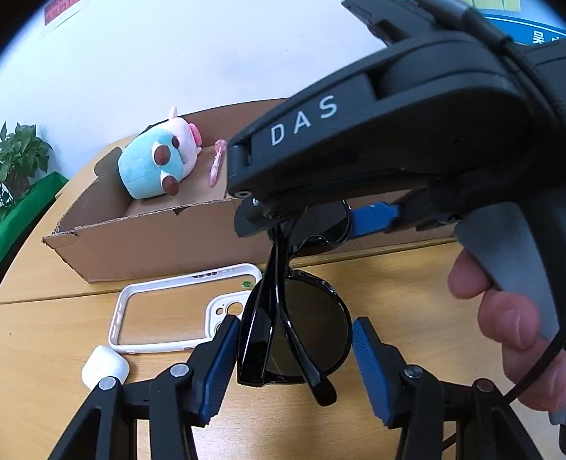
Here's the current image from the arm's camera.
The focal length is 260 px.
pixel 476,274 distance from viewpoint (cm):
7
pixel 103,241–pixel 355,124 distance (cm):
23
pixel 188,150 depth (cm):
36
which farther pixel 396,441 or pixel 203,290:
pixel 203,290
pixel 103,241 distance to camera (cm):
19
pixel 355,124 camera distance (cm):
5
